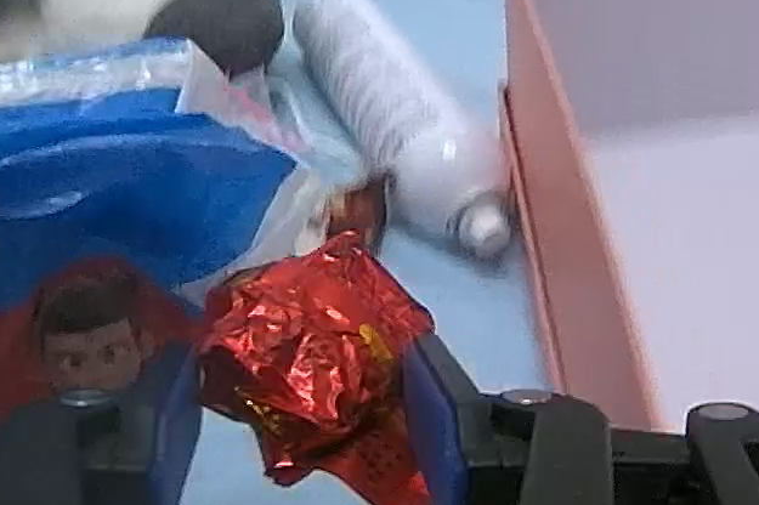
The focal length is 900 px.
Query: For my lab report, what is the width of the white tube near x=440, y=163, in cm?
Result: Around 5.4 centimetres
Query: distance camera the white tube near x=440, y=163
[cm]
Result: Around 41.9 centimetres
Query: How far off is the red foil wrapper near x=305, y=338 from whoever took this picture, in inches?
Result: Around 5.6 inches
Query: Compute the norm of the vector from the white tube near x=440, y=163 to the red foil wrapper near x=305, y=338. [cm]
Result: Around 28.6 centimetres
